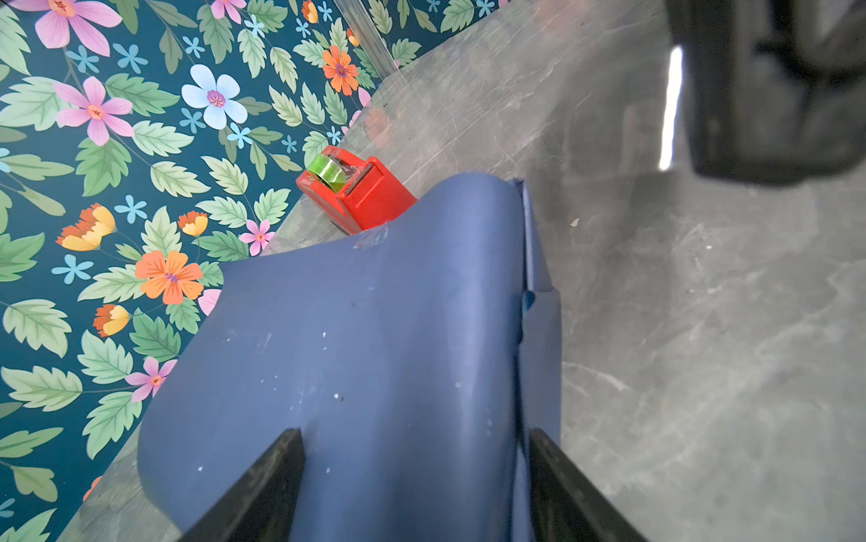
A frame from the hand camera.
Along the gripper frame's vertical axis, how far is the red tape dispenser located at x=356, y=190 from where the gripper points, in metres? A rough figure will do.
up by 0.03 m
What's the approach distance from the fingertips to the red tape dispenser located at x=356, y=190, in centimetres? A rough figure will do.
18 cm
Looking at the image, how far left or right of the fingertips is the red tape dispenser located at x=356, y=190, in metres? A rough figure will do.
left by 0.04 m
